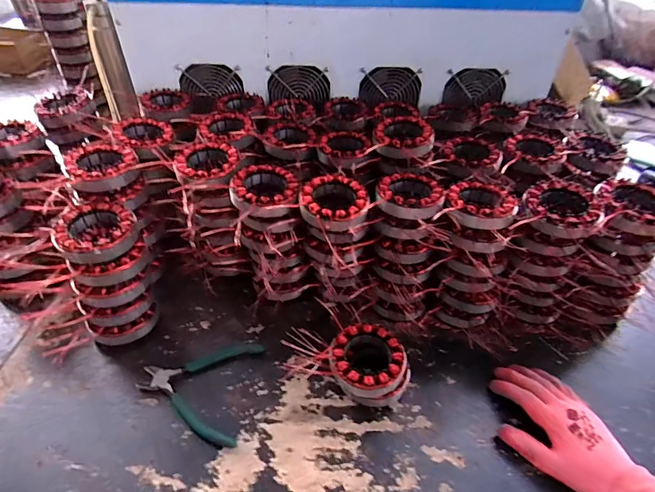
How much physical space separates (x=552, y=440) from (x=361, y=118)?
0.54m

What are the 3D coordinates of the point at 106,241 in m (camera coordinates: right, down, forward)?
(-0.253, -0.005, 0.442)

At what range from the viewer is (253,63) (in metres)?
0.68

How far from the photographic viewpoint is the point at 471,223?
465mm

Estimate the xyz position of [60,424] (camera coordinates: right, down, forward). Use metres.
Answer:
(-0.299, 0.200, 0.435)

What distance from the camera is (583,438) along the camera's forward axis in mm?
402

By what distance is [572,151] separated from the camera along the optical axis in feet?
1.88

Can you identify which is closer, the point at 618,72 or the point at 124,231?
the point at 124,231

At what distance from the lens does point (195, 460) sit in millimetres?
413

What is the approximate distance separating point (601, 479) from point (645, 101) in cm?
122.2

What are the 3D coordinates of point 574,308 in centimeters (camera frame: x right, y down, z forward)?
(33.3, 8.4, 51.7)

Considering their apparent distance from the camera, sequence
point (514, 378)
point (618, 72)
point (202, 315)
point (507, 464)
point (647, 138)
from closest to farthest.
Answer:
1. point (507, 464)
2. point (514, 378)
3. point (202, 315)
4. point (647, 138)
5. point (618, 72)

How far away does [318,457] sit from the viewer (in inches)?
16.59

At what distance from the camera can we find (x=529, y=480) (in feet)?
1.34

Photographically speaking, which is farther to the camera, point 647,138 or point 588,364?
point 647,138

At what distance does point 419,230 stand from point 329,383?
22.3cm

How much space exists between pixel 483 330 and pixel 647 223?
0.23m

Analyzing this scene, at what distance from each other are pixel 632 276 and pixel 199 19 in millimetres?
750

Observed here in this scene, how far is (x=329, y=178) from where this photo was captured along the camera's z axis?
50.9cm

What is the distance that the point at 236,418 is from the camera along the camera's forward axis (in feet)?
1.48

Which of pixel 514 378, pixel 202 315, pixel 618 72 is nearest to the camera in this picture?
pixel 514 378

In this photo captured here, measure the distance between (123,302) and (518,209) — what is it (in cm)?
50.4
